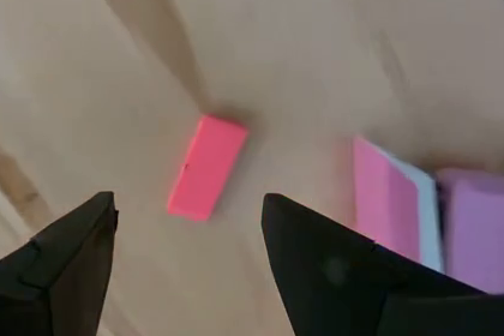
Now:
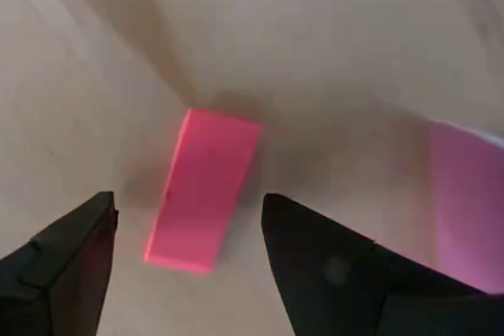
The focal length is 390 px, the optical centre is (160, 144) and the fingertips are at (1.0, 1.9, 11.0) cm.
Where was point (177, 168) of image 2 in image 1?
[192, 152]
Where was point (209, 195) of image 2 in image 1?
[212, 169]
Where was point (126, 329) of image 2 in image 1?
[145, 256]
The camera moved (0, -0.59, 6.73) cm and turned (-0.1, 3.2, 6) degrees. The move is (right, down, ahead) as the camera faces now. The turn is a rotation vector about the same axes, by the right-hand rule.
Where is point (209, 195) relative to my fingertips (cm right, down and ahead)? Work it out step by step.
Match in image 1: (212, 169)
Lens distortion: small
Corrected for the turn = (212, 169) rotated by (0.1, -3.2, -6) degrees = (192, 164)
Disparity in y = 164 − 195 = -31 px
Pixels from centre = 164 − 144 = 20 px
Depth = (focal length × move down − pixels from centre × move ahead) ÷ disparity = (390 × (-0.59) − 20 × 6.73) ÷ (-31) = (-230.1 − 134.6) ÷ (-31) = -364.7 ÷ (-31) = 11.8 cm
Right of the camera = (x − centre x) × depth ÷ focal length = (209 − 160) × 11.8 ÷ 390 = 1.5 cm
Down from the camera = (y − centre y) × depth ÷ focal length = (195 − 144) × 11.8 ÷ 390 = 1.5 cm
Offset = (right, down, depth) − fingertips = (1.5, 1.5, 11.8) − (1.0, 1.9, 11.0) = (0.5, -0.4, 0.8) cm
Would closing now pinch that exact spot? maybe
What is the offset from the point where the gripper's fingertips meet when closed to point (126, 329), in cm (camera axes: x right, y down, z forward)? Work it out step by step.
Match in image 1: (145, 256)
Lens distortion: small
Corrected for the turn = (145, 256) rotated by (0.1, -3.2, -6) degrees = (135, 258)
Disparity in y = 258 − 329 = -71 px
Pixels from centre = 258 − 144 = 114 px
Depth = (focal length × move down − pixels from centre × move ahead) ÷ disparity = (390 × (-0.59) − 114 × 6.73) ÷ (-71) = (-230.1 − 767.22) ÷ (-71) = -997.32 ÷ (-71) = 14.0 cm
Right of the camera = (x − centre x) × depth ÷ focal length = (126 − 160) × 14.0 ÷ 390 = -1.2 cm
Down from the camera = (y − centre y) × depth ÷ focal length = (329 − 144) × 14.0 ÷ 390 = 6.6 cm
Offset = (right, down, depth) − fingertips = (-1.2, 6.6, 14.0) − (1.0, 1.9, 11.0) = (-2.2, 4.7, 3.0) cm
Would closing now pinch that exact spot? no
